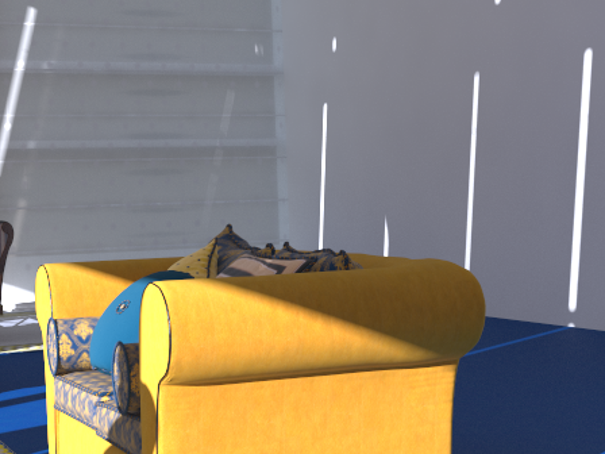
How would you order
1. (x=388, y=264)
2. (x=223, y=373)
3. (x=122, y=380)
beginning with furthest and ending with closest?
(x=388, y=264) → (x=122, y=380) → (x=223, y=373)

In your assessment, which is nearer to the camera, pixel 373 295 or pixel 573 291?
pixel 373 295

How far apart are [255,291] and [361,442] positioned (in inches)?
23.7

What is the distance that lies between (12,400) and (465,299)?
3.82 metres

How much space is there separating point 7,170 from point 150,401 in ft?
32.8

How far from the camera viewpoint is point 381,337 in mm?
3401

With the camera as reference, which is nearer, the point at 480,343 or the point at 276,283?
the point at 276,283

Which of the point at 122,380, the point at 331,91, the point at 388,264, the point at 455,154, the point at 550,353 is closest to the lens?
the point at 122,380

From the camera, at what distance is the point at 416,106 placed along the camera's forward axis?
1152 cm

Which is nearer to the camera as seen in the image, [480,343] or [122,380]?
[122,380]

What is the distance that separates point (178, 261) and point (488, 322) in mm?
6079

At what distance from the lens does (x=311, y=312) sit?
3.31 meters

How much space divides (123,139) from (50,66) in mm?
1139

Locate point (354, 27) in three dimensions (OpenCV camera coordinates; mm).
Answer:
(544, -2096, 12596)

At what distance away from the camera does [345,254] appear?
3.71 m

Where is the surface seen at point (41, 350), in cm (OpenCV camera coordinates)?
(-198, 93, 901)

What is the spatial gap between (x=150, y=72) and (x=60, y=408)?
950cm

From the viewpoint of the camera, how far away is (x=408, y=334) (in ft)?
11.3

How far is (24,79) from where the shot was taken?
12.9m

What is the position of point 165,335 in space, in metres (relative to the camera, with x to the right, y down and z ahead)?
(-0.36, 0.29, 3.17)

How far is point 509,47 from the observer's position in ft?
33.2

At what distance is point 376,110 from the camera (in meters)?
12.2

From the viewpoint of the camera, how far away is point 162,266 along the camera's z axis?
189 inches
